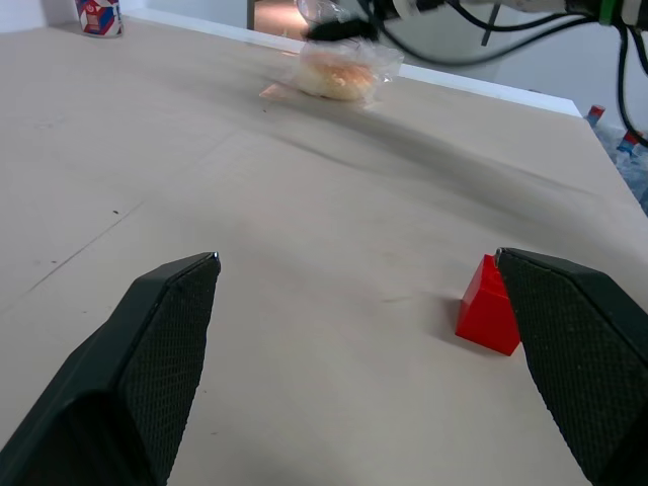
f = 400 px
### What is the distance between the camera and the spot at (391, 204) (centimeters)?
30.9 centimeters

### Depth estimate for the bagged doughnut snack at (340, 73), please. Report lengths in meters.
0.467 meters

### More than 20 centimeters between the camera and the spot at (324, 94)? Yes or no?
yes

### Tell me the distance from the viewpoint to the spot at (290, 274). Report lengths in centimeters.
23.2 centimeters

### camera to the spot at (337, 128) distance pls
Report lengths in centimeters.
41.8 centimeters

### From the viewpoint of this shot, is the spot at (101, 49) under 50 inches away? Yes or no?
yes

